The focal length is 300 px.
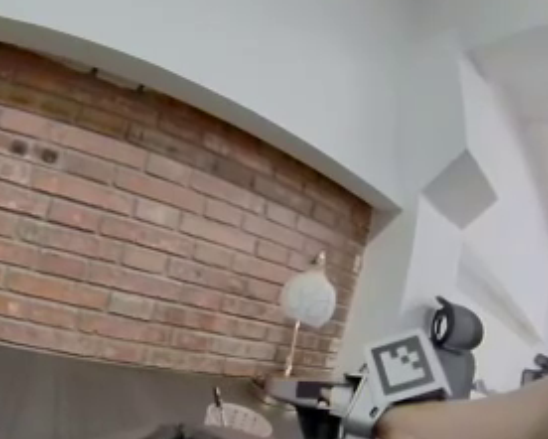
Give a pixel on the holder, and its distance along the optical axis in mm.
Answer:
[237, 418], 354 mm

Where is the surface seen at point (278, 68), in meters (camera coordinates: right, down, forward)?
(0.028, -0.389, 0.788)

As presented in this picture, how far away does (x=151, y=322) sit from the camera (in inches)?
25.76

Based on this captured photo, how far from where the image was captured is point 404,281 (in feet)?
3.292

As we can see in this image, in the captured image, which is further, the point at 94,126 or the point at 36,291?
the point at 94,126

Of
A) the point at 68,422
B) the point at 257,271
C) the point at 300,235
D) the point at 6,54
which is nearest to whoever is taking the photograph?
the point at 68,422

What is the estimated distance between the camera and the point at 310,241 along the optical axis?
99.7 cm

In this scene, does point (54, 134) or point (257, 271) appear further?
point (257, 271)

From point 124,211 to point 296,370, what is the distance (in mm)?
743

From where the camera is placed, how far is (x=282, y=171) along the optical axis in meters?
0.942

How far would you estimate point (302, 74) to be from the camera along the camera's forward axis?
84.0 cm

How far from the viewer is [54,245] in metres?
0.529

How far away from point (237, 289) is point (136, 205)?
14.06 inches

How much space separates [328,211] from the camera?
1057 mm

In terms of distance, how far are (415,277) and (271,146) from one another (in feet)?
2.087

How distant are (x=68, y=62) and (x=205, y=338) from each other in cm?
78.5

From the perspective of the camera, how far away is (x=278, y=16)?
2.668 feet

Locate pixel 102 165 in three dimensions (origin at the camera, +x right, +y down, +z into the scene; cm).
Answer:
(-37.9, -13.9, 61.5)
